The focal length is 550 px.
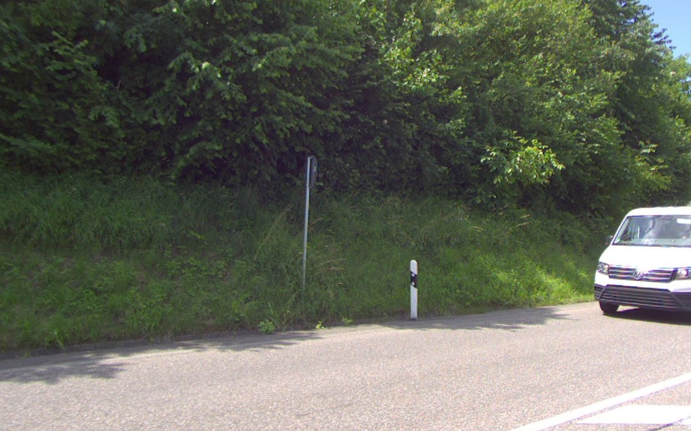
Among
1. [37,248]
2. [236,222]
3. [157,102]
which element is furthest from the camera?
[236,222]

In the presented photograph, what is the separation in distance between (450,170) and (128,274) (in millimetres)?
10758

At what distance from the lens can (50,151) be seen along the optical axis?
9.32 meters

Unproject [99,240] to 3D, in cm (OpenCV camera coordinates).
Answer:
(-399, 40, 869)

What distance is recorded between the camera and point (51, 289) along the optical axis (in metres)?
7.46

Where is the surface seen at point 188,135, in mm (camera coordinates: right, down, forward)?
(-3096, -1521, 10662)

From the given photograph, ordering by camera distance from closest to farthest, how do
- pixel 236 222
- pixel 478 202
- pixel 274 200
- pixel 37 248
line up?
pixel 37 248 < pixel 236 222 < pixel 274 200 < pixel 478 202

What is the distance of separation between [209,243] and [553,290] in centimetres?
924

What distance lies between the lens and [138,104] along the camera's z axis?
33.7 ft

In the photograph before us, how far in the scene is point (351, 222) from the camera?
12388 millimetres

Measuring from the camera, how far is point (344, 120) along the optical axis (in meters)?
14.6

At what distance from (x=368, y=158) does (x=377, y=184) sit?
3.32 ft

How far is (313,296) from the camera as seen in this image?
9.80 m

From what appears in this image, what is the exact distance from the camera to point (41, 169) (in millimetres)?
9496

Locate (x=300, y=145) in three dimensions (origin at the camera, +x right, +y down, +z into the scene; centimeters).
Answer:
(-101, -148, 1216)

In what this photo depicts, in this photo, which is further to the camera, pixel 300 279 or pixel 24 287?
pixel 300 279

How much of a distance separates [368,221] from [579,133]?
1016 centimetres

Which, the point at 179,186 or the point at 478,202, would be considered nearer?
the point at 179,186

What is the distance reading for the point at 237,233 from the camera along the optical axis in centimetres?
1038

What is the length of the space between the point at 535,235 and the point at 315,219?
782 cm

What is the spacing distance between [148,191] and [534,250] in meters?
11.2

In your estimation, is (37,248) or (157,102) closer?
(37,248)

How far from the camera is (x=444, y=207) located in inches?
608
